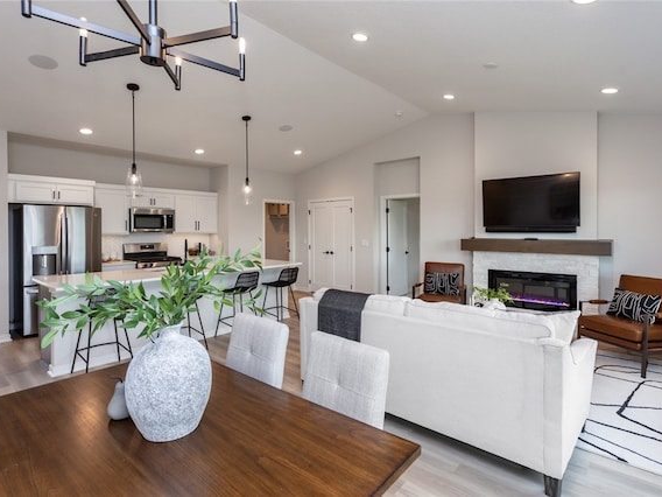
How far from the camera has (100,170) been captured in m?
6.43

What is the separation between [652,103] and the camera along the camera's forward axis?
4.29 meters

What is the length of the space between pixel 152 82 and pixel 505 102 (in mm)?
4376

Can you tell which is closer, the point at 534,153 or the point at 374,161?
the point at 534,153

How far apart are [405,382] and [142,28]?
244 cm

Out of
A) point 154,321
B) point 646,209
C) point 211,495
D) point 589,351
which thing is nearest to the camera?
point 211,495

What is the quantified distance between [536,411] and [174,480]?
1806 millimetres

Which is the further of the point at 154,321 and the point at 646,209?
the point at 646,209

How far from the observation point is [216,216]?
775 cm

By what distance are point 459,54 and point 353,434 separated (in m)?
3.66

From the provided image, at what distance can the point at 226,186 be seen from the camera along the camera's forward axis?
24.7 feet

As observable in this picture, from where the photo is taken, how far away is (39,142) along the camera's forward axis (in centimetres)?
565

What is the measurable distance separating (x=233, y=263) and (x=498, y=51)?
11.0 feet

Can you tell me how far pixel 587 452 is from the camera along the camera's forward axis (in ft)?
8.02

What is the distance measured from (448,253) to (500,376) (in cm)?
437

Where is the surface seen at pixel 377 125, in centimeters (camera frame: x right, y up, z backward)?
(80, 213, -668)

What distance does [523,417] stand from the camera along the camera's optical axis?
6.80ft

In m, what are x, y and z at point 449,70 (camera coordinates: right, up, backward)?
(1.30, 1.95, -4.21)

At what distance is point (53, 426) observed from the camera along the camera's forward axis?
1365 millimetres

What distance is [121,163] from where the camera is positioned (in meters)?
6.69

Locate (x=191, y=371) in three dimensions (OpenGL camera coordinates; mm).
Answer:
(-461, -408, -1290)

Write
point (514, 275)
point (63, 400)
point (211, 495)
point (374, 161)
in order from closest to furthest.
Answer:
point (211, 495) → point (63, 400) → point (514, 275) → point (374, 161)

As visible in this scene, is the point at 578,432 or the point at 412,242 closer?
the point at 578,432
